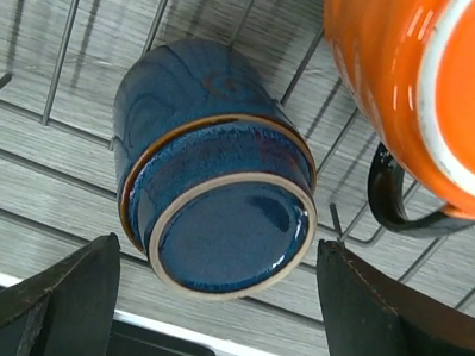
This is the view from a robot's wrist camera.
Question: Trimming a strip off just one side edge, which side, left or right, would you crop to cut out the cup at pixel [217, 172] but keep the orange mug at pixel [466, 13]?
Answer: left

Question: In a mirrored, selfie-style preview of this shot, which way from the orange mug at pixel [466, 13] is the cup at pixel [217, 172]: right or left?
Answer: right

Question: If objects were handed over in order from the top of the image to the bottom, which of the cup at pixel [217, 172] or the orange mug at pixel [466, 13] would be handed over last?
Answer: the cup

